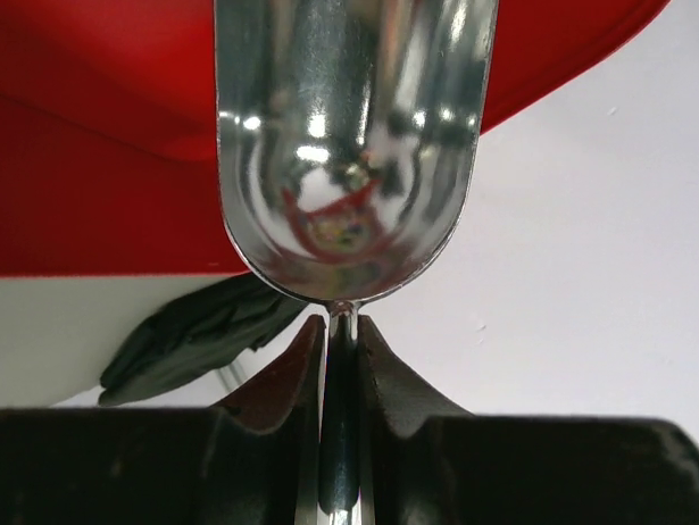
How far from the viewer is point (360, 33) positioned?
0.087 meters

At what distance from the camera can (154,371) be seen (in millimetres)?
443

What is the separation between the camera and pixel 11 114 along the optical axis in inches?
5.01

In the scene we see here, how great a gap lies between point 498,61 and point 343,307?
12.0 centimetres

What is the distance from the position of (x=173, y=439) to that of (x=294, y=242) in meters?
0.078

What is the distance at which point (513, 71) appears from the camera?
17.1cm

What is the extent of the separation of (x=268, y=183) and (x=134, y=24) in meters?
0.063

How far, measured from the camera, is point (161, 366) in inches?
17.08

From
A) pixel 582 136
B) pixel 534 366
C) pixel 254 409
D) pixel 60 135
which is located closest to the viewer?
pixel 254 409

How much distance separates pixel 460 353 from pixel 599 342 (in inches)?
5.53

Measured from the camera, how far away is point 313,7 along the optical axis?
0.085 m

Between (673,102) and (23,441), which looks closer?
(23,441)

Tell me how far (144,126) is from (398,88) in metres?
0.111

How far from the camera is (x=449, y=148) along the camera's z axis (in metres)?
0.102

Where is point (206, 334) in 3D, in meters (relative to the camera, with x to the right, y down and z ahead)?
(-0.131, 0.066, 0.406)

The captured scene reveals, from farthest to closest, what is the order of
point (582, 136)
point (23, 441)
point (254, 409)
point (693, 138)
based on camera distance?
point (582, 136) → point (693, 138) → point (254, 409) → point (23, 441)

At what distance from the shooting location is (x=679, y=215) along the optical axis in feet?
1.138

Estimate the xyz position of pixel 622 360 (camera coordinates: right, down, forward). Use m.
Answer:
(0.245, 0.088, 0.394)

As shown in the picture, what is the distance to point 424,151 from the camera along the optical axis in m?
0.101

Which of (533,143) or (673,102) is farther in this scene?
(533,143)

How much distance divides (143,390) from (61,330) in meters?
0.210

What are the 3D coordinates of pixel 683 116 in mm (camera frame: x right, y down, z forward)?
(253, -110, 332)

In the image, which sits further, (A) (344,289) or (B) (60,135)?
(B) (60,135)
